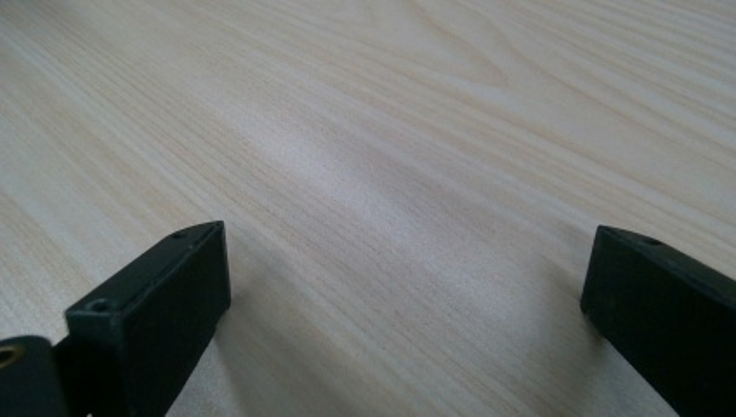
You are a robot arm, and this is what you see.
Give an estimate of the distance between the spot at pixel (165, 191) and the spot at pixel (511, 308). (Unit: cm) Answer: 10.4 centimeters
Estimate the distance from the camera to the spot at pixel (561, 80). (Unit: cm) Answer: 13.4 centimeters
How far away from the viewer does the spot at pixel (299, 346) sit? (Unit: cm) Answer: 9.4 centimeters
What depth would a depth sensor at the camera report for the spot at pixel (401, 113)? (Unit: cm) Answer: 12.7 centimeters
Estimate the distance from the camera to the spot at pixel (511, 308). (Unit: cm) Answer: 9.7 centimeters
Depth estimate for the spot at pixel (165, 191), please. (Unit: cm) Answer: 11.4 centimeters
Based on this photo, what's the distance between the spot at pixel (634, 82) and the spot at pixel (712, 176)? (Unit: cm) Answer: 4.1 centimeters
